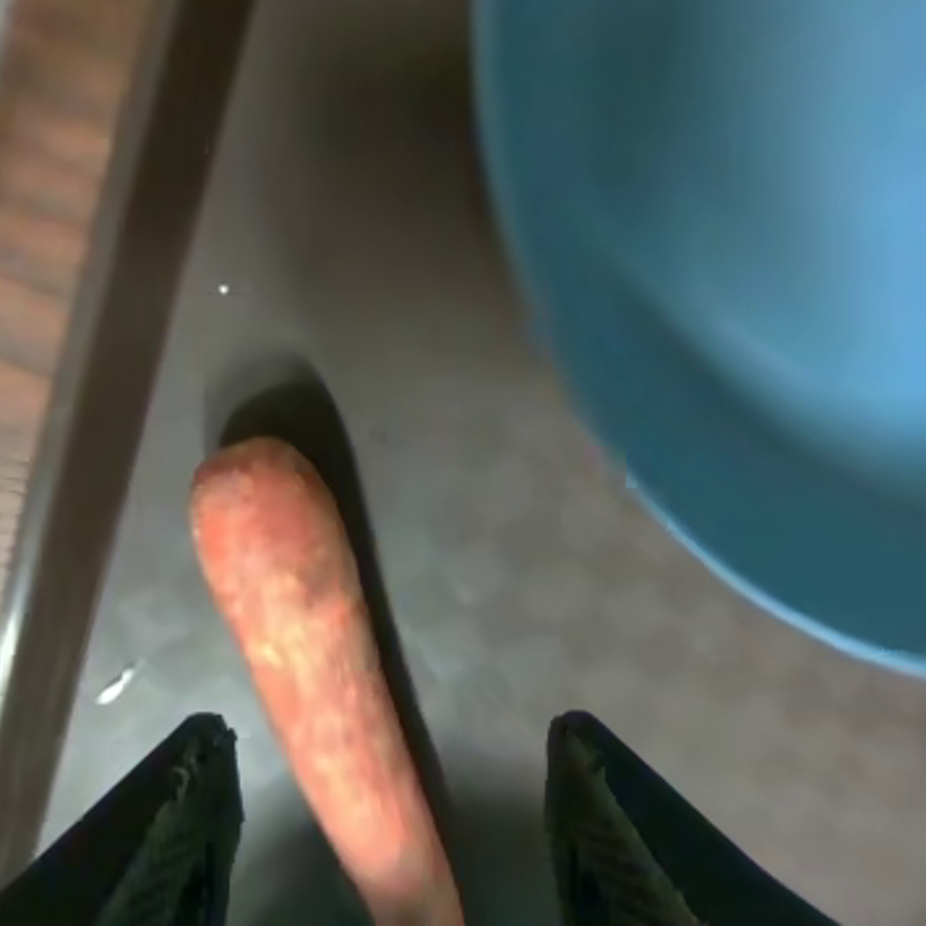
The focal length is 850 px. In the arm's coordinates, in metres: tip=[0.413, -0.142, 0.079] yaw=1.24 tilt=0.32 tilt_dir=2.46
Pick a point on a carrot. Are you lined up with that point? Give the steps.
Carrot: pixel (275, 551)
Going straight down, the gripper lands at: (341, 601)
Gap right in the picture ≈ -0.012 m
Gap up in the picture ≈ 0.010 m
Picture right, in the arm's axes = (cos(yaw), sin(yaw)) = (cos(1.24), sin(1.24)) = (0.325, 0.946)
Picture up, in the arm's axes = (-sin(yaw), cos(yaw)) = (-0.946, 0.325)
Move = gap right × picture right + gap up × picture up = -0.012 × (0.325, 0.946) + 0.010 × (-0.946, 0.325) = (-0.013, -0.008) m
Target = tip + move = (0.413, -0.142) + (-0.013, -0.008) = (0.400, -0.150) m
Distance to move = √((-0.013)² + (-0.008)²) = 0.015 m
Lined up (within 0.02 m)? 0.015 < 0.02, so yes
